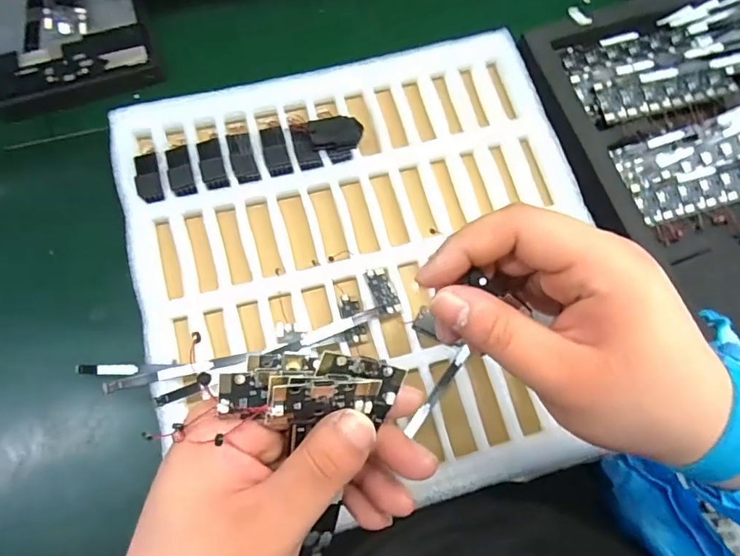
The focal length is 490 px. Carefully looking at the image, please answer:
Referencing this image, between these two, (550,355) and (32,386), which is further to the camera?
(32,386)

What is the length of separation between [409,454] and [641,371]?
95mm

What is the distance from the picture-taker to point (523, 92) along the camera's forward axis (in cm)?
40.8

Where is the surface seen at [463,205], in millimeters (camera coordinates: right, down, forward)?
(76, -59, 400)

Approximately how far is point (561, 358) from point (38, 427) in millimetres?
390

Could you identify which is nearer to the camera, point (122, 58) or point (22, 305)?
point (22, 305)

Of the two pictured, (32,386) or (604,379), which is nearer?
(604,379)

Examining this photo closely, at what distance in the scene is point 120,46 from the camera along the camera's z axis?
451 mm

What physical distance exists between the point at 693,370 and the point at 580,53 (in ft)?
1.263

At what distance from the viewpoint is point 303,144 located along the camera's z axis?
38.8 centimetres

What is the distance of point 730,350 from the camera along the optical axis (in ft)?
0.703

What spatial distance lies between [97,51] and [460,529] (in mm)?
503

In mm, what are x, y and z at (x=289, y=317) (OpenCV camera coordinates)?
(-57, 28, 351)

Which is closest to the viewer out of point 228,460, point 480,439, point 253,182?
point 228,460

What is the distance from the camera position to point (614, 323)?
184 millimetres

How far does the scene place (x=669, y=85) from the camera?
0.457 metres

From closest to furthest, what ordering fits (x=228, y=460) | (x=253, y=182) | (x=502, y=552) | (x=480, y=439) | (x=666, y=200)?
(x=228, y=460) → (x=502, y=552) → (x=480, y=439) → (x=253, y=182) → (x=666, y=200)

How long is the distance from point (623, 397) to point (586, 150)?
308 millimetres

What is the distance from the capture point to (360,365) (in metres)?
0.190

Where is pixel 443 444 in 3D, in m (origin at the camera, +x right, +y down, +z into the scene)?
(0.051, 0.115, 0.340)

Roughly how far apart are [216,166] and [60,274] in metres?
0.170

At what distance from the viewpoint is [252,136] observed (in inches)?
15.39

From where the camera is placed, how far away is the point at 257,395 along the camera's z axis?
189 millimetres
